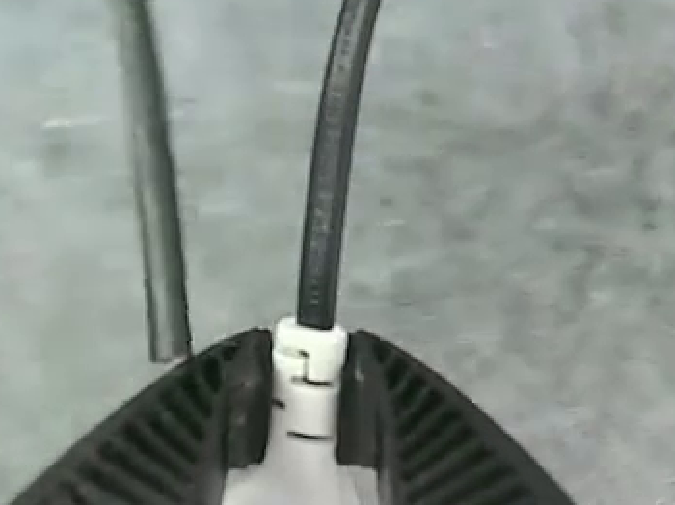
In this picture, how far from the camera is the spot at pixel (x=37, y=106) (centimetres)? 16.0 cm
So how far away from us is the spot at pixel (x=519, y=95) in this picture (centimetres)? 16.7 cm
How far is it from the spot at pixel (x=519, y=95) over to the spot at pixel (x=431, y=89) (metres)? 0.017 m
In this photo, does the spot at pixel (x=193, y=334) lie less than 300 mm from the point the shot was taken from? Yes
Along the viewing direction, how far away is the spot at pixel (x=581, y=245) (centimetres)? 17.9 cm
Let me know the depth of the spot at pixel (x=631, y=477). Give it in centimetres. 20.1 cm
